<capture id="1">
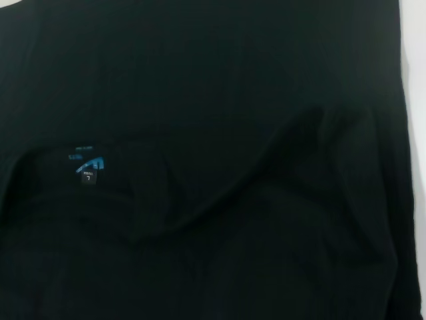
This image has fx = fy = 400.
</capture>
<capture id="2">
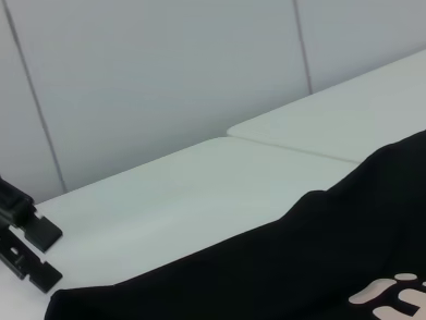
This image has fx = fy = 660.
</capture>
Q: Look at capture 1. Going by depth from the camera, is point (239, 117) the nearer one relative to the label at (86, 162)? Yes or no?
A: yes
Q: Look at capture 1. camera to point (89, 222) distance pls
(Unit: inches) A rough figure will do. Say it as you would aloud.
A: thirteen inches
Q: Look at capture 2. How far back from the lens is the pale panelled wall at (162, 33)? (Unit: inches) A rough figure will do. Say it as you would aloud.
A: thirty-six inches
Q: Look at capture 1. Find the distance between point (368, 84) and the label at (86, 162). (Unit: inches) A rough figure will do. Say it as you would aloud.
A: ten inches
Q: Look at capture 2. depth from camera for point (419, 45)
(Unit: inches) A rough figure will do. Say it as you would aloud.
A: forty-four inches
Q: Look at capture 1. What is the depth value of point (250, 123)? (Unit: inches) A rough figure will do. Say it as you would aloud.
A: twelve inches
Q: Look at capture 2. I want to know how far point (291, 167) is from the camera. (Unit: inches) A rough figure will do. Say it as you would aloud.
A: twenty-eight inches
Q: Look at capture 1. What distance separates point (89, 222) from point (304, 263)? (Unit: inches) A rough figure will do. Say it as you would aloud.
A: seven inches
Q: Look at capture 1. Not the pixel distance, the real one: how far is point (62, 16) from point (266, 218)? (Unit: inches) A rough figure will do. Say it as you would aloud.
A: fifteen inches
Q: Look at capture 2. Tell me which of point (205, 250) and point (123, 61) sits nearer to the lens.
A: point (205, 250)
